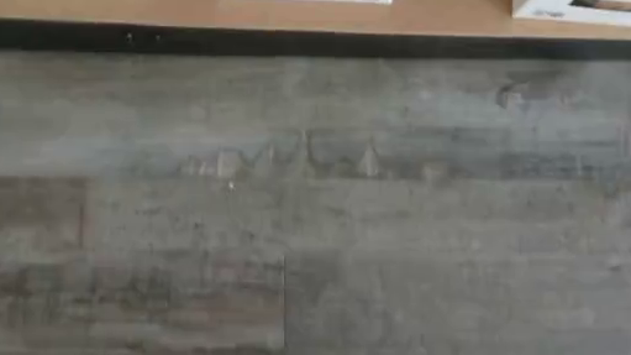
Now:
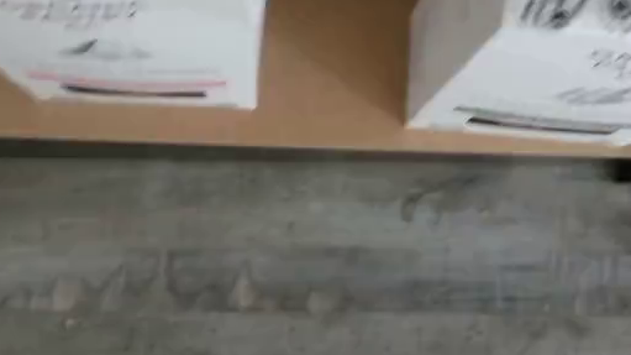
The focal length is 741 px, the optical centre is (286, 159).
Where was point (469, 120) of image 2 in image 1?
[573, 1]
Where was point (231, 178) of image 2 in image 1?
[356, 72]
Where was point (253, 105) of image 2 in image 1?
[391, 0]
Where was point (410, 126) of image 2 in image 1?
[517, 15]
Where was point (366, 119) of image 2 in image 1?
[480, 11]
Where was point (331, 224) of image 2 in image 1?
[439, 109]
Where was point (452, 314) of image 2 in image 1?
[540, 180]
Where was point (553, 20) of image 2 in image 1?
out of view
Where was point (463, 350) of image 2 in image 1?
[550, 208]
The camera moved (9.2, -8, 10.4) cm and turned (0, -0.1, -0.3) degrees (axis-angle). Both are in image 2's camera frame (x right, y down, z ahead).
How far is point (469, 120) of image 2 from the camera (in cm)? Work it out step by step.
Same point in image 1: (573, 1)
Lens distortion: small
Without the rotation = (573, 1) rotated by (0, 0.1, 0.3) degrees = (575, 2)
Disparity in y = 2 - 120 = -118 px
Pixels from centre = 2 - 159 = -157 px
Depth = (focal length * move down - pixels from centre * move ahead) / disparity = (741 * (-8) - (-157) * 10.4) / (-118) = (-5928 - (-1632.8)) / (-118) = -4295.2 / (-118) = 36.4 cm
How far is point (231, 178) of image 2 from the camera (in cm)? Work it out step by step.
Same point in image 1: (356, 72)
Lens distortion: small
Without the rotation = (356, 72) rotated by (0, 0.1, 0.3) degrees = (358, 72)
Disparity in x = 358 - 231 = 127 px
Pixels from centre = 358 - 286 = 72 px
Depth = (focal length * move right - pixels from centre * move ahead) / disparity = (741 * 9.2 - 72 * 10.4) / 127 = (6817.2 - 748.8) / 127 = 6068.4 / 127 = 47.8 cm
